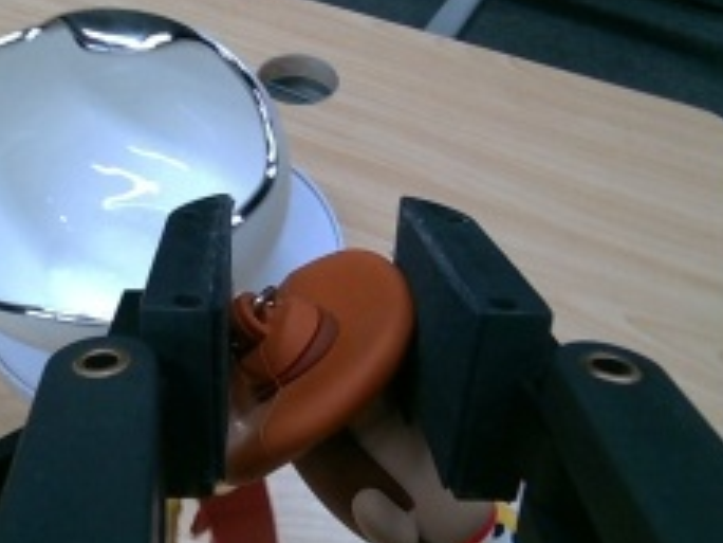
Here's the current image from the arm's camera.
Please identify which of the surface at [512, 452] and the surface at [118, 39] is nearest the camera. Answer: The surface at [512, 452] is closer to the camera.
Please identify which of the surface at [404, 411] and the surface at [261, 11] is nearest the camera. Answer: The surface at [404, 411] is closer to the camera.
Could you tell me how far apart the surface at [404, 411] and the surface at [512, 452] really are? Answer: Roughly 2.0 cm in a straight line.
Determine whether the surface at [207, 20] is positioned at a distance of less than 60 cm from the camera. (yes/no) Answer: Yes.
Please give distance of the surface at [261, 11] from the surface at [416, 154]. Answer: My estimate is 16.2 cm.
